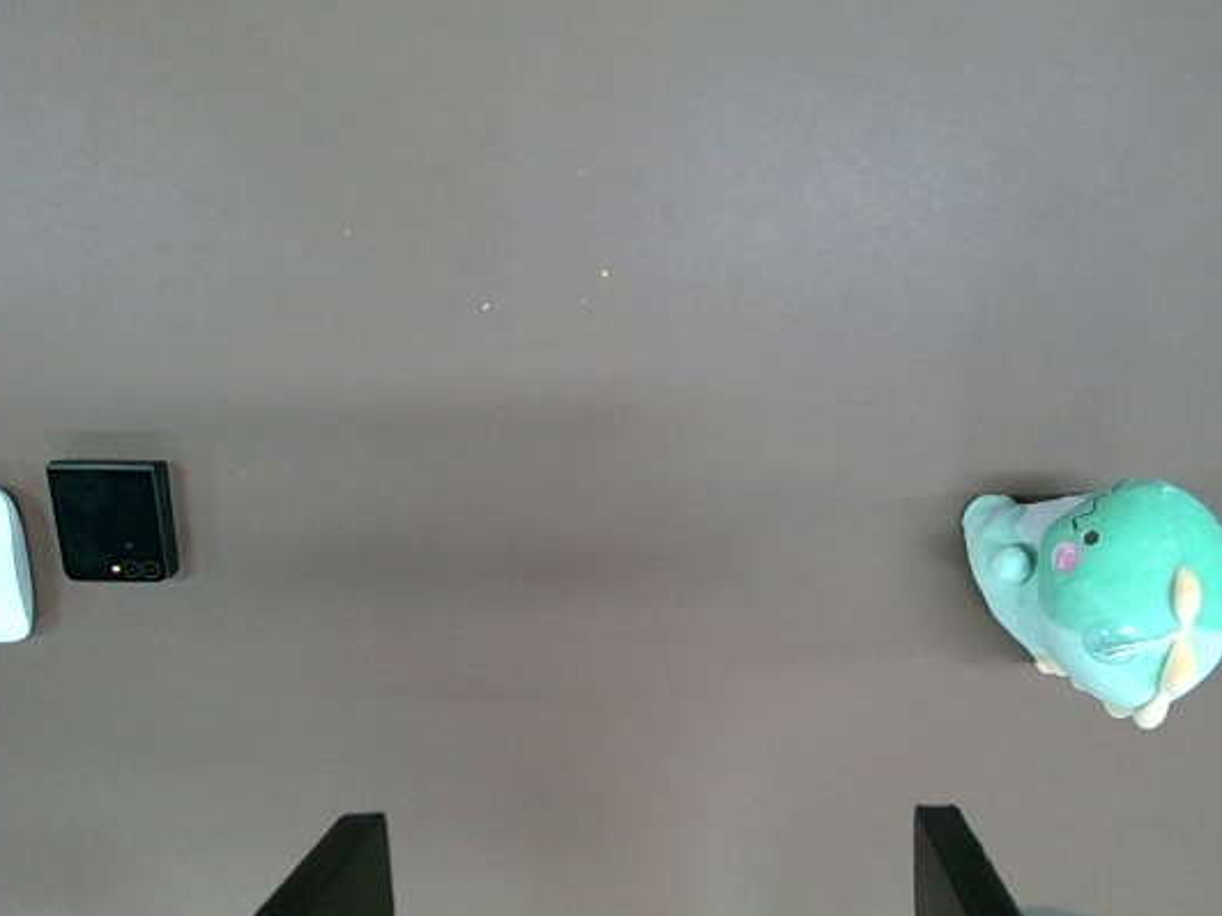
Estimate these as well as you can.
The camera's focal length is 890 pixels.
Input: How wide does the hand have to open to take the phone, in cm?
Output: 7.6 cm
Input: If I drew a straight line from the green plush dinosaur near column 1108, row 597 to the phone near column 113, row 521, how long would it be, in cm?
Output: 62.2 cm
Input: From the camera, how far is the phone, in cm?
Output: 59.2 cm
